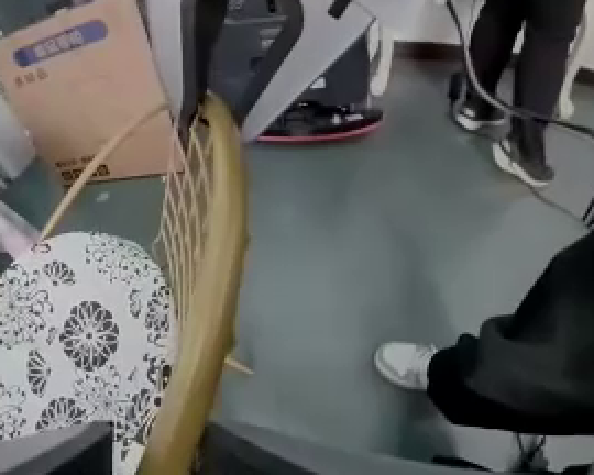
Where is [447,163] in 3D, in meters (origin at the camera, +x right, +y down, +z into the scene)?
(0.560, -0.265, 1.285)

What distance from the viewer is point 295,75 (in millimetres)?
161

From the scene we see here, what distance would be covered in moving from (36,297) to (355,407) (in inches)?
27.93

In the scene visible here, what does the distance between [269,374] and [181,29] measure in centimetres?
77.8

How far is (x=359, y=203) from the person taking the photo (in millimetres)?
1149

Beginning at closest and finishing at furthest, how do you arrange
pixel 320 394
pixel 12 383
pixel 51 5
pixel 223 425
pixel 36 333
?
pixel 223 425
pixel 12 383
pixel 36 333
pixel 320 394
pixel 51 5

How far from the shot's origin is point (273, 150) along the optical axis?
133.8 cm

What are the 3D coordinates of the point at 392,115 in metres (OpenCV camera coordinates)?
(0.421, -0.506, 1.467)

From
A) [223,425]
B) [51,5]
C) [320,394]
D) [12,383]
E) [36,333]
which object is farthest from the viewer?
[51,5]

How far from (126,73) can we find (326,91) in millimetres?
706

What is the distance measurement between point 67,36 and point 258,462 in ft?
4.080

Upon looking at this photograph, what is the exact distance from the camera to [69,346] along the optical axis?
335 mm

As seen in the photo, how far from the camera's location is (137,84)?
98.4cm

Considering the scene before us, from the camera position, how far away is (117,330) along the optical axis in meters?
0.346

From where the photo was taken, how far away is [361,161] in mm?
1277

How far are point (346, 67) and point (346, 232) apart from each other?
1.954 feet

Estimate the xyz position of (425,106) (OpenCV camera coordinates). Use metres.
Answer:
(0.592, -0.566, 1.528)

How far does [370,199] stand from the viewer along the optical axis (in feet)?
3.812

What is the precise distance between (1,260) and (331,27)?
96.5cm

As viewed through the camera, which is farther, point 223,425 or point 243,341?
point 243,341

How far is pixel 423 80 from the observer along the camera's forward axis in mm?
1688

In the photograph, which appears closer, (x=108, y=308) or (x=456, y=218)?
(x=108, y=308)
